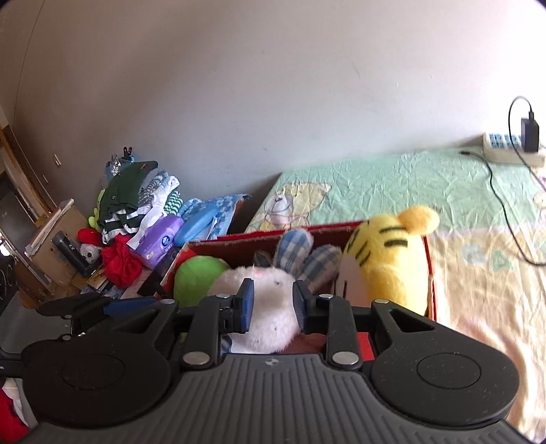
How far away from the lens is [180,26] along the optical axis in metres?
0.486

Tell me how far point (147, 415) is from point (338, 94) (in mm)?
600

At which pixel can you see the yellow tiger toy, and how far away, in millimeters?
[389, 260], 145 millimeters

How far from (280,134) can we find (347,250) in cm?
51.4

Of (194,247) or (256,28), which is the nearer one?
(194,247)

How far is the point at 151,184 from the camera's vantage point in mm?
697

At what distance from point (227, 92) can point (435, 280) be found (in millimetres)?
619

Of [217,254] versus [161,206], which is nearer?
[217,254]

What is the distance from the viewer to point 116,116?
2.568 feet

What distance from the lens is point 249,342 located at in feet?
0.494

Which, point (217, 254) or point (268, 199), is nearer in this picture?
point (217, 254)

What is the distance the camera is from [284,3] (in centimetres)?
39.4

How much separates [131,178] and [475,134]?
3.060 ft

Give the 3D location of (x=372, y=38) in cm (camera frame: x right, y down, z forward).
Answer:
(20.5, -37.5, 39.1)

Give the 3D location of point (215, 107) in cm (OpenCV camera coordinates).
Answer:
(-15.7, -31.3, 64.1)

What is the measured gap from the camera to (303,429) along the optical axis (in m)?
0.035

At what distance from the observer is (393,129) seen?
51.4cm

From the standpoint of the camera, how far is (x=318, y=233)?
25.0 centimetres

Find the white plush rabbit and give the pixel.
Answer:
(264, 307)
